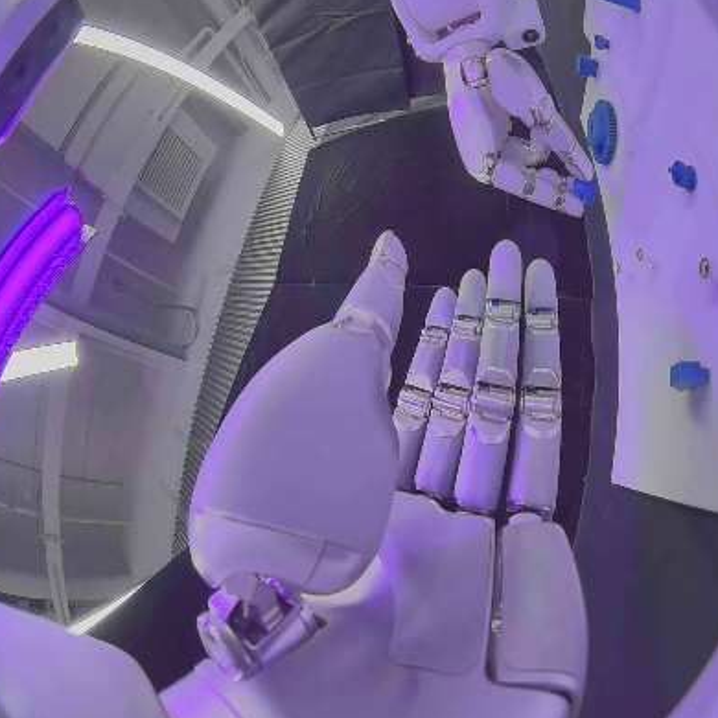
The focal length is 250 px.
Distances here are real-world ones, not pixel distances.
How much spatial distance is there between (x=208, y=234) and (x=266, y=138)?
933mm

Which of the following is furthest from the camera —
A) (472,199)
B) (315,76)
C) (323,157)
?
(323,157)

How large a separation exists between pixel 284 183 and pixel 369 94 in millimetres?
725

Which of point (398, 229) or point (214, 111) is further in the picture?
point (214, 111)

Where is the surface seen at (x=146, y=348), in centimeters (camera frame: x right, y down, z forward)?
(-143.1, -4.0, 133.3)

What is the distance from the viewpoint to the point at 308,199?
49.49 inches

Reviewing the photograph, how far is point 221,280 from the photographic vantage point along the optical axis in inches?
60.57

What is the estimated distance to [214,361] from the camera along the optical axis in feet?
4.455

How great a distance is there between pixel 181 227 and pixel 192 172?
1.323ft

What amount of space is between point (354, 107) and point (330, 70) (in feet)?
0.705

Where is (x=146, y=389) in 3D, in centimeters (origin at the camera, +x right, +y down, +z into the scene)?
(-143.5, 17.8, 133.5)

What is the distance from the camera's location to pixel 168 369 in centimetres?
143.3

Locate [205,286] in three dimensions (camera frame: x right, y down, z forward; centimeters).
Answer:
(-111.6, -41.3, 158.6)

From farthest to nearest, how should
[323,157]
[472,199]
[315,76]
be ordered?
1. [323,157]
2. [315,76]
3. [472,199]

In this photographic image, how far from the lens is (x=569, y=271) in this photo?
54.5cm

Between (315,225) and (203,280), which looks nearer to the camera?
(315,225)

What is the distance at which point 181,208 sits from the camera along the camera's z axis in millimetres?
1567

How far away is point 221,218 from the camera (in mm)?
1700

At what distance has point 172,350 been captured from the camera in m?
1.457

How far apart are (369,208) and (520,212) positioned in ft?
1.997

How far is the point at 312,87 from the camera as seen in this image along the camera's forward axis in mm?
1051

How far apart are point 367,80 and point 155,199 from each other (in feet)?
5.418

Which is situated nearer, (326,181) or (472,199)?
(472,199)
